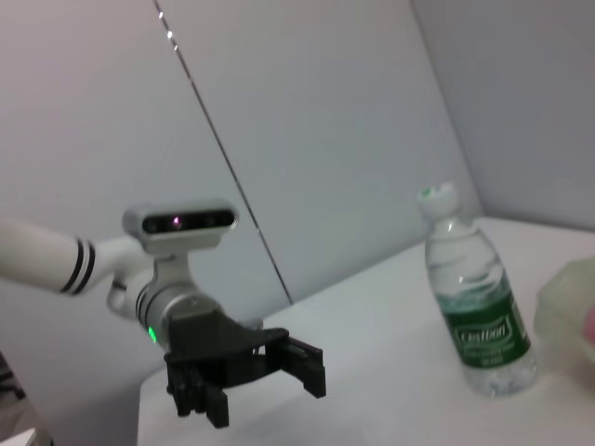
The surface at (248,173) — depth?
=> 853 mm
How far does the surface at (197,92) lie from the point of view of this shot?
=> 820 mm
Give me the depth of the surface at (101,286).
=> 805 mm
How far does the surface at (275,316) sit from the surface at (197,92)?
=> 351 mm
